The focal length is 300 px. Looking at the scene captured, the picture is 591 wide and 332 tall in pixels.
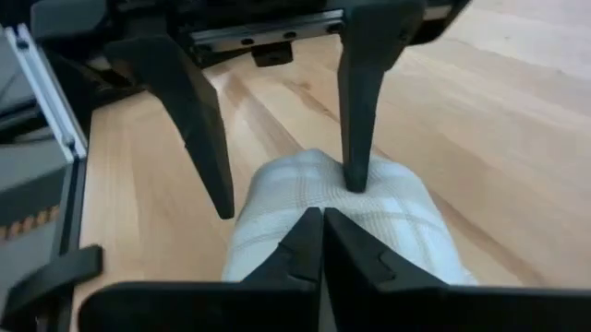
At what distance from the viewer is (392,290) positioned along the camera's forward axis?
0.052m

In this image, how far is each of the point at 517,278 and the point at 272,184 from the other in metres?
0.124

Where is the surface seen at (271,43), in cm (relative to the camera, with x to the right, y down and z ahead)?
(-1.2, -5.8, 14.1)

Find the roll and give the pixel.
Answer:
[351,212]

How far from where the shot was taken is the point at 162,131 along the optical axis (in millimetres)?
292

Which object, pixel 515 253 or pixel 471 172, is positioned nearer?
pixel 515 253

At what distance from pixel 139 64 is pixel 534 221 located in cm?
20.6

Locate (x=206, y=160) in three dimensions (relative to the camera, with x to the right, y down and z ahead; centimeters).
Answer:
(-3.8, -0.3, 12.5)

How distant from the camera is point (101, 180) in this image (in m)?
0.254

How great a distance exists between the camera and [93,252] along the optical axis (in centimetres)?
19.4

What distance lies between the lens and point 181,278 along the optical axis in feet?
0.565

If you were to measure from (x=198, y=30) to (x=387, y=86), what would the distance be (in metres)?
0.194

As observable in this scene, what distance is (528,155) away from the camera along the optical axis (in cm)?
19.1

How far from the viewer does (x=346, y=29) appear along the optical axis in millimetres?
118

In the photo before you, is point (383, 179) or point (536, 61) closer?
point (383, 179)

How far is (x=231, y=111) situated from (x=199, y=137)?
0.592ft

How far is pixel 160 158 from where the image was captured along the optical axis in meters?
0.262

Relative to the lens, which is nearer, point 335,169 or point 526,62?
point 335,169
